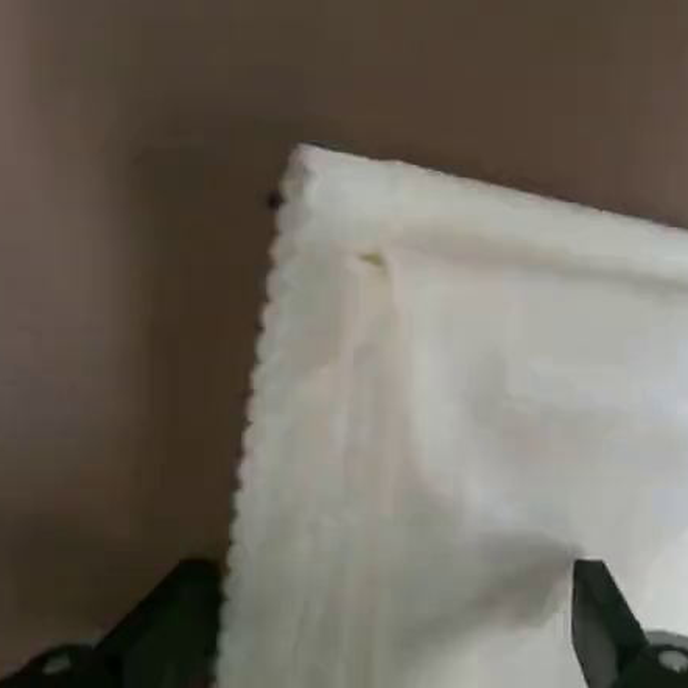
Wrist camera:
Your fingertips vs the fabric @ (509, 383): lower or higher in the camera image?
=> Lower.
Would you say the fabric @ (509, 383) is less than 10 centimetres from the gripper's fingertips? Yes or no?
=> Yes.
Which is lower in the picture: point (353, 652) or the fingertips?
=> Point (353, 652).
